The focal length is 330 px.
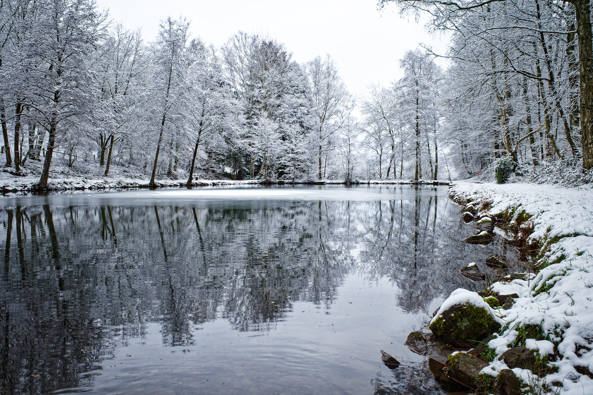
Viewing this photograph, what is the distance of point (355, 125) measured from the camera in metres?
38.1

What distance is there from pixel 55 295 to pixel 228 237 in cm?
315

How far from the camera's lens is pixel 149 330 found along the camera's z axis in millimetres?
2676

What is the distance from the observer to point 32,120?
17516 mm

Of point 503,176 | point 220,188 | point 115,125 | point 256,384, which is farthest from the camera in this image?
point 220,188

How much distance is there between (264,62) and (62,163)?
21.0 metres

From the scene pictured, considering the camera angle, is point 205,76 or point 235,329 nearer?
point 235,329

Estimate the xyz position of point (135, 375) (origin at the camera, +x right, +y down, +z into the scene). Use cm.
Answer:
(-104, 114, 212)

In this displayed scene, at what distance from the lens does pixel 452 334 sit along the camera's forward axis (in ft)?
8.32

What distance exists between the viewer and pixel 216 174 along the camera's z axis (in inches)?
1508

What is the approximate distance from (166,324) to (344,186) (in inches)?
1199

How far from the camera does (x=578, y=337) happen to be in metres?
2.03

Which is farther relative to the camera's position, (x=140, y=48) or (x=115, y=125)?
(x=140, y=48)

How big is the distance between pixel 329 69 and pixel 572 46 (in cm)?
2699

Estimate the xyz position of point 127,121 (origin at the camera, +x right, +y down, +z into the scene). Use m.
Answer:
(-13.59, -6.13, 26.62)

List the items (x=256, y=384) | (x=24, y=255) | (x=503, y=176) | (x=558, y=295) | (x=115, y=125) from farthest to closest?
(x=115, y=125) > (x=503, y=176) > (x=24, y=255) > (x=558, y=295) > (x=256, y=384)

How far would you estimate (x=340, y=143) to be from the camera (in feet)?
121

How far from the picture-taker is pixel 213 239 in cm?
608

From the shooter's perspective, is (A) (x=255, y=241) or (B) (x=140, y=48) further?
(B) (x=140, y=48)

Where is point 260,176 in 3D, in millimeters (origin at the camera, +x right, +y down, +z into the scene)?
(-3875, -2278, 35125)

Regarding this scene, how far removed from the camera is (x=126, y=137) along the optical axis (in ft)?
95.1

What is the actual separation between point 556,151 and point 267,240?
12.5m

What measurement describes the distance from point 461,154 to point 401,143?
6.76 metres
